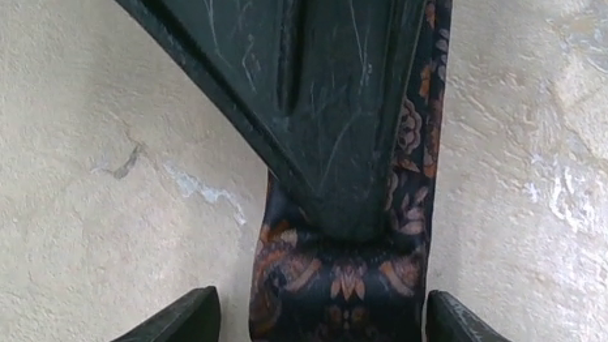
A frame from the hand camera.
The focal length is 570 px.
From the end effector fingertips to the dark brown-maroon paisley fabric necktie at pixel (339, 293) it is 0.6 inches.
